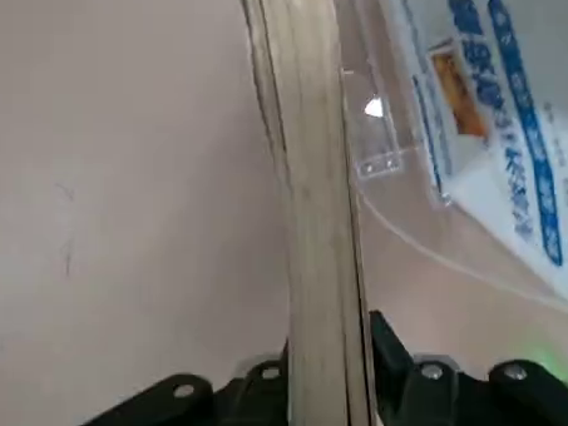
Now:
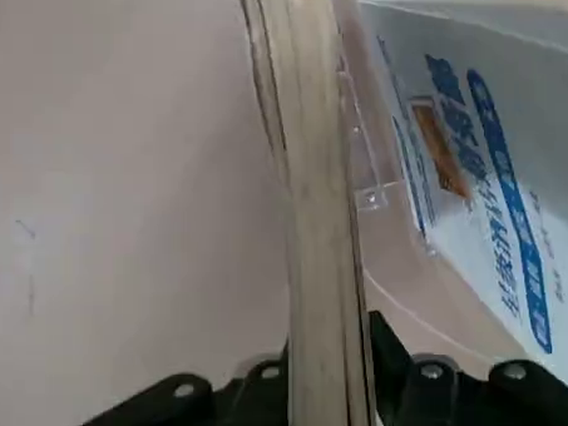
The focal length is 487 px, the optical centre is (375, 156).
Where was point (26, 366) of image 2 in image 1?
[62, 325]
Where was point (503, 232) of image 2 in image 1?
[518, 157]
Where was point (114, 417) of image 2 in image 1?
on the gripper
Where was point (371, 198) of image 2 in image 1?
[389, 162]
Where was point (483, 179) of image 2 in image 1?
[500, 109]
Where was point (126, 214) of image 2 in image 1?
[157, 178]
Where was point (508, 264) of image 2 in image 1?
[522, 189]
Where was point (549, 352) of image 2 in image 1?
[560, 265]
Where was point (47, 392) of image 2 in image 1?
[80, 351]
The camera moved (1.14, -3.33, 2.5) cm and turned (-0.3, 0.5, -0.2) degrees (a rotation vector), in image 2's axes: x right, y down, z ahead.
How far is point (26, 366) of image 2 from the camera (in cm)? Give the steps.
Match in image 1: (62, 325)
Lens distortion: small
Without the rotation = (62, 325) rotated by (0.3, -0.5, 0.2) degrees = (56, 322)
Disparity in y = 322 − 366 = -44 px
Pixels from centre = 322 − 156 = 166 px
Depth = (focal length × move down − pixels from centre × move ahead) ÷ disparity = (487 × (-3.33) − 166 × 2.5) ÷ (-44) = (-1621.71 − 415) ÷ (-44) = -2036.71 ÷ (-44) = 46.3 cm
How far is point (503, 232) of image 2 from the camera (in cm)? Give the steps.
Match in image 1: (518, 157)
Lens distortion: small
Without the rotation = (518, 157) rotated by (0.3, -0.5, 0.2) degrees = (513, 155)
Disparity in y = 155 − 232 = -77 px
Pixels from centre = 155 − 156 = -1 px
Depth = (focal length × move down − pixels from centre × move ahead) ÷ disparity = (487 × (-3.33) − (-1) × 2.5) ÷ (-77) = (-1621.71 − (-2.5)) ÷ (-77) = -1619.21 ÷ (-77) = 21.0 cm
